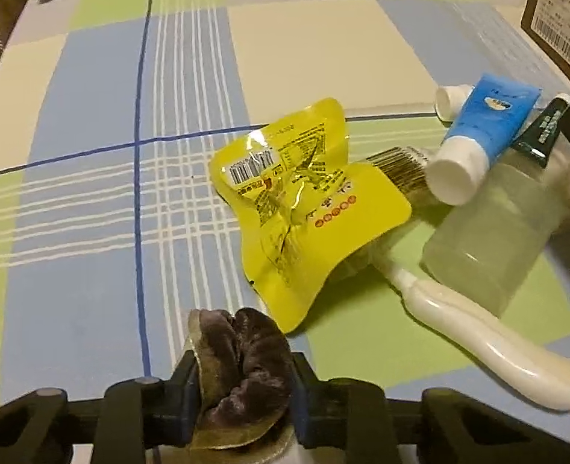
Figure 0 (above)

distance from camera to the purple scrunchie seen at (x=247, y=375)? The depth is 5.3 inches.
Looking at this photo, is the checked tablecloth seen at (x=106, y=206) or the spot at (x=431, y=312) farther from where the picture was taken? Looks like the checked tablecloth seen at (x=106, y=206).
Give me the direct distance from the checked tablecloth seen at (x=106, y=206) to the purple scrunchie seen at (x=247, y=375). About 5.6 inches, straight-line.
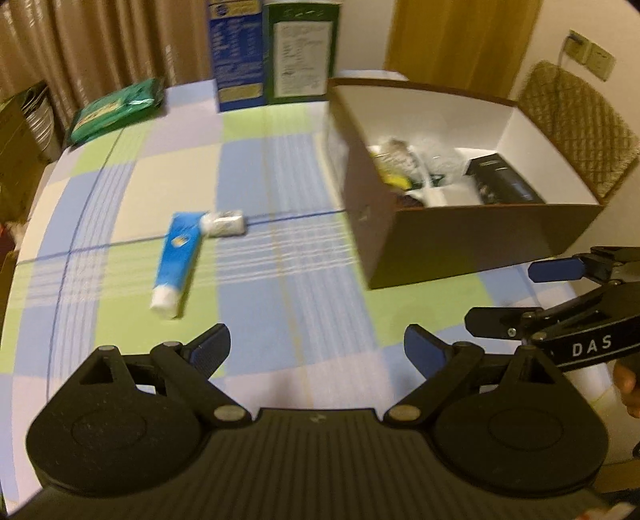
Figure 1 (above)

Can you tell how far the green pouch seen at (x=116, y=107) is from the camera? Depth: 16.5 inches.
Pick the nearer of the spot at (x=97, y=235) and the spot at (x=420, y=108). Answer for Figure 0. The spot at (x=97, y=235) is nearer.
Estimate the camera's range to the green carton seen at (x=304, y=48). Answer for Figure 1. The camera is 16.3 inches from the green carton seen at (x=304, y=48).
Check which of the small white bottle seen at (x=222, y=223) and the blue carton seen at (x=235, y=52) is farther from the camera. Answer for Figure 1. The blue carton, it's more distant.
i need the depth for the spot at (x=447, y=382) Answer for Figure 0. 7.1 inches or so.
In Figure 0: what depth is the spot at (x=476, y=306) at That's 7.4 inches.
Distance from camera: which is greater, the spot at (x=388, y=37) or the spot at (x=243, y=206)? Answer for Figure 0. The spot at (x=388, y=37) is further.
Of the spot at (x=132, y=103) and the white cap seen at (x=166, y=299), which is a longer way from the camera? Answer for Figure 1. It would be the spot at (x=132, y=103).
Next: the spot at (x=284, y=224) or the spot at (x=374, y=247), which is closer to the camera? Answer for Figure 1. The closer one is the spot at (x=374, y=247).
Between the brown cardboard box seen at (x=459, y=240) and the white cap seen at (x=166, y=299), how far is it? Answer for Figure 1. Somewhere around 10.9 inches.
